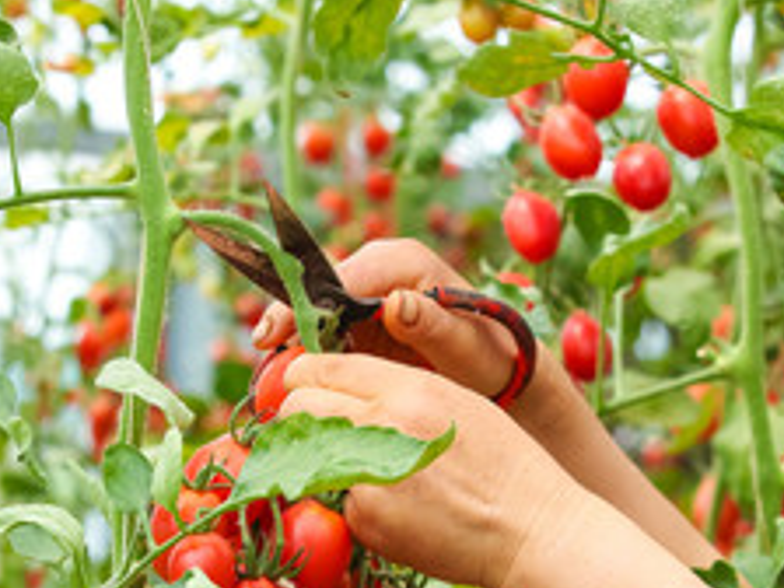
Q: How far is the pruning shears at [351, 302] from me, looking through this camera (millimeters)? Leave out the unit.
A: 1364
